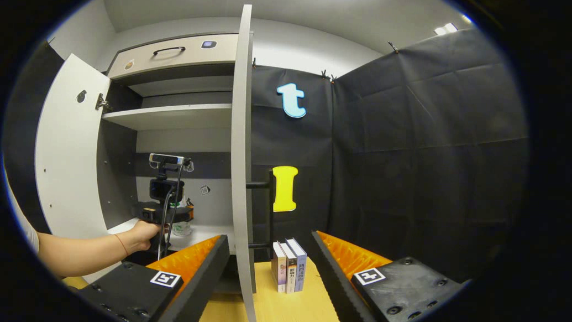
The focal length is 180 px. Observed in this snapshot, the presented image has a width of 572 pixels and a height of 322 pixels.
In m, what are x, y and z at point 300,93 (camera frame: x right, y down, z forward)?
(0.110, -0.511, 1.115)

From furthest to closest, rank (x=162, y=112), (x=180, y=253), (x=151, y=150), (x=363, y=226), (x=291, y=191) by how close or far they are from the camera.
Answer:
(x=291, y=191) > (x=363, y=226) > (x=151, y=150) > (x=162, y=112) > (x=180, y=253)

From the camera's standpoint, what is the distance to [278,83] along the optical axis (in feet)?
3.577

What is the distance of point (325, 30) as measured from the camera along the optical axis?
6.587 feet

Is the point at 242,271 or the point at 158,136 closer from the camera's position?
the point at 242,271

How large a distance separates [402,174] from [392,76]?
58.2cm

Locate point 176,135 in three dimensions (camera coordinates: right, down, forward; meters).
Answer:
(-0.469, -0.124, 0.647)

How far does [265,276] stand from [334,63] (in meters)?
2.506

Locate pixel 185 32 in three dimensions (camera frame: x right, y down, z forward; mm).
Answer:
(-1180, -1824, 1364)

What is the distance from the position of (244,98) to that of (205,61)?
386 millimetres

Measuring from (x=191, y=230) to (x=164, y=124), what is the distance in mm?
468

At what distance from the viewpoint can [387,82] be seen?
0.766 meters

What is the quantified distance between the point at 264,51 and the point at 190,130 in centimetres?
161.9

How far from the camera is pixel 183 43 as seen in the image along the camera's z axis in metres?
0.388

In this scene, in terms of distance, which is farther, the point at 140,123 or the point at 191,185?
the point at 191,185

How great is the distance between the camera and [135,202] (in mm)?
547

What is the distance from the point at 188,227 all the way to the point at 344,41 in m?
3.139

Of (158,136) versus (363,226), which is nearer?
(158,136)

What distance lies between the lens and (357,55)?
6.965ft

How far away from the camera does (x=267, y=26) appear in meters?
1.716

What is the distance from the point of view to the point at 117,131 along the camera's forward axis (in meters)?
0.428

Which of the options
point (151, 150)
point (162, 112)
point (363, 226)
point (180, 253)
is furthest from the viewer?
point (363, 226)

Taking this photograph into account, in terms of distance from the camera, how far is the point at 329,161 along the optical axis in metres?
1.135
